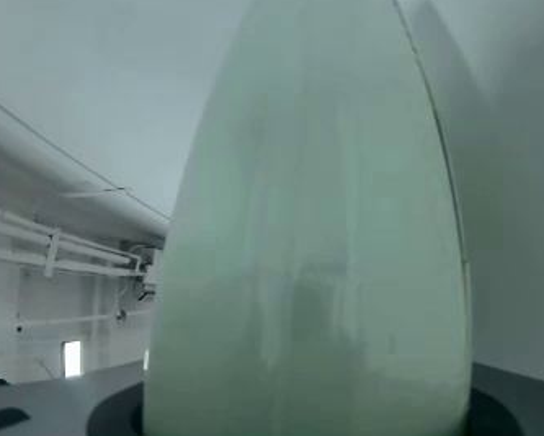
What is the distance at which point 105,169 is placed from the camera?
135.2 centimetres

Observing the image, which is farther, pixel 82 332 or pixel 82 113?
pixel 82 332

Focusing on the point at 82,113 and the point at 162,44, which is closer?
the point at 162,44

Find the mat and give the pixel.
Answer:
(321, 298)

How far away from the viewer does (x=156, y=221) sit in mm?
2636

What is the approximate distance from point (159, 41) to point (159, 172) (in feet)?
3.006

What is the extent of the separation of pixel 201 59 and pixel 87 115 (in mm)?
597

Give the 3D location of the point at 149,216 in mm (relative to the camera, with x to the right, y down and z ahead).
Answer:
(-1268, -20, 2441)

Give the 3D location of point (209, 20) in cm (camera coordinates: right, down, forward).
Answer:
(-15.9, -47.9, 50.5)

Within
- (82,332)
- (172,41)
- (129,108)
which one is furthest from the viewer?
(82,332)

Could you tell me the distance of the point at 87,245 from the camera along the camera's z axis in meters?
2.052

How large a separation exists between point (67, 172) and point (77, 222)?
1463 mm

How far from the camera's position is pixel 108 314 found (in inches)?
120.17

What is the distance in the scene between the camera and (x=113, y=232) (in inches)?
122.05

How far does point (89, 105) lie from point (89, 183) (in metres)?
1.011

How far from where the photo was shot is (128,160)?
1.247 meters

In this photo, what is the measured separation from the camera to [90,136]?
3.295 ft

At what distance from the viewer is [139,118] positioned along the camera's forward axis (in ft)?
2.929
